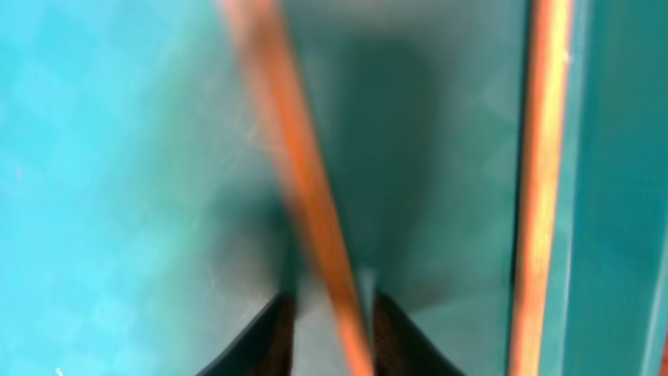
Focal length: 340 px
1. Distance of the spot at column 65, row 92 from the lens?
8.1 cm
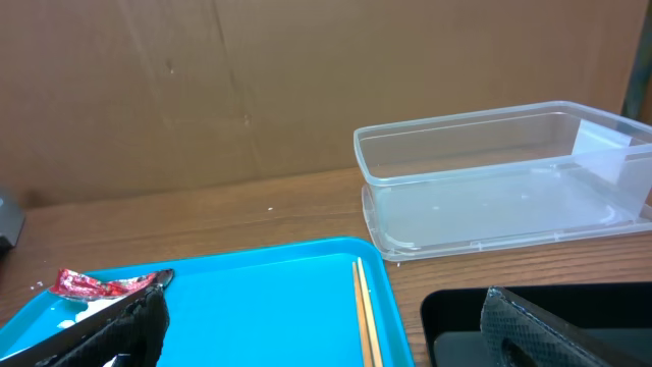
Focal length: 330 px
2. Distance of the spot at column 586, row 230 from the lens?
36.6 cm
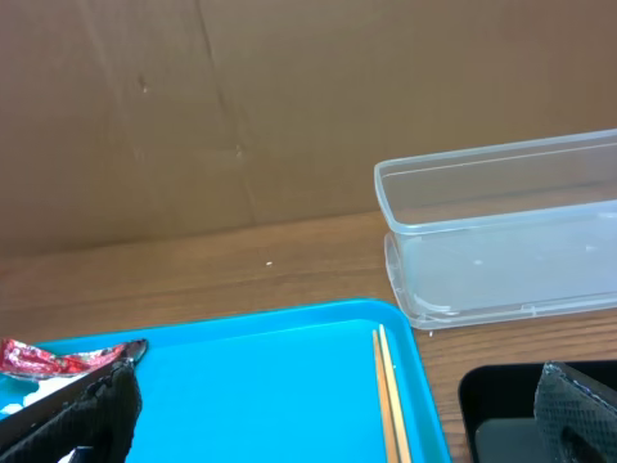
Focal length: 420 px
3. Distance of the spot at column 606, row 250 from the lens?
33.3 cm
